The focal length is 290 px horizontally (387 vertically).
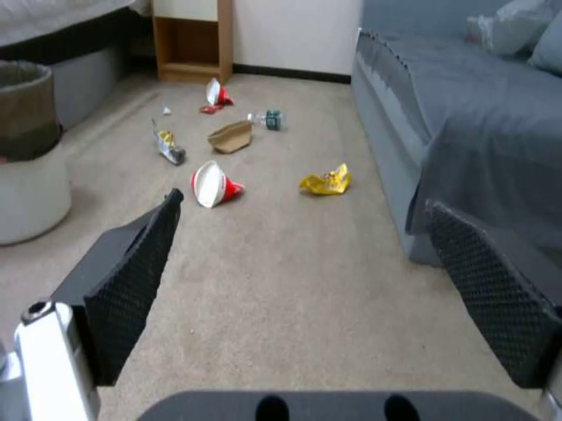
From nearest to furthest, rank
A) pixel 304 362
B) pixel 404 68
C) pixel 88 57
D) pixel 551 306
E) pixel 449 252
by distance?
pixel 551 306
pixel 449 252
pixel 304 362
pixel 404 68
pixel 88 57

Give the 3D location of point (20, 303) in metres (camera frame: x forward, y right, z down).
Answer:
(0.535, -0.496, 0.132)

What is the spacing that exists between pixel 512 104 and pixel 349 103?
3.668 feet

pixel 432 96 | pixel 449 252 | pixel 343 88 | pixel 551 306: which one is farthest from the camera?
pixel 343 88

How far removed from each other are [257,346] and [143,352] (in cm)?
19.4

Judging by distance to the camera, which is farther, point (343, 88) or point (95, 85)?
point (343, 88)

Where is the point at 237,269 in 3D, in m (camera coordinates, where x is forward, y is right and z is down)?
(0.632, -0.096, 0.098)

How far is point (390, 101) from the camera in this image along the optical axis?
804mm

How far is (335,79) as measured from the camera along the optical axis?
191.8 cm

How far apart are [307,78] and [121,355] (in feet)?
6.555

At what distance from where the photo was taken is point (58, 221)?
0.697 meters

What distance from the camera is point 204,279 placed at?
606mm

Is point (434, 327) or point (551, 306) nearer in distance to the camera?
point (551, 306)

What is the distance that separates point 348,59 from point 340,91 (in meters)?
0.220

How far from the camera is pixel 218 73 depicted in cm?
168.8

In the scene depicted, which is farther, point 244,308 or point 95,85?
point 95,85

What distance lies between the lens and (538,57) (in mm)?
891

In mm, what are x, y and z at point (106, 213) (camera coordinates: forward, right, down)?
(752, -465, 4)

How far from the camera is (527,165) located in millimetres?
513

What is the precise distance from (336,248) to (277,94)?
111.5cm

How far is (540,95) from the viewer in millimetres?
625

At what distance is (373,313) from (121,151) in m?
0.938

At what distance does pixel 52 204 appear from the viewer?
0.676m
